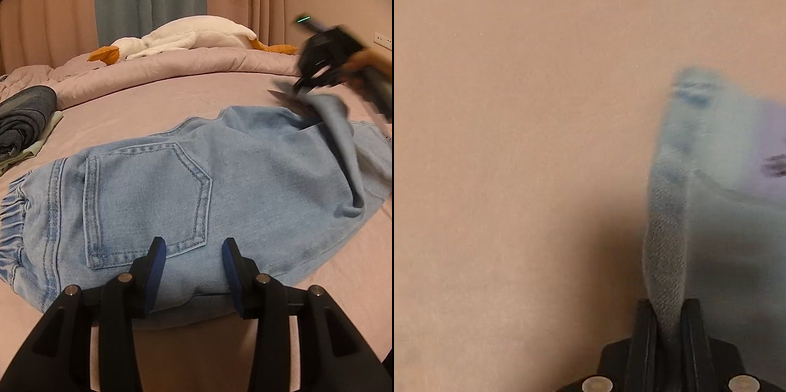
depth from camera for point column 548, row 180
Roughly is fine. 128 millimeters
At what distance from the camera does point column 726, row 264 appear? Roughly is fine. 110 millimeters
Depth check: which is nearer the camera, point column 540, row 192 or point column 477, row 47? point column 540, row 192
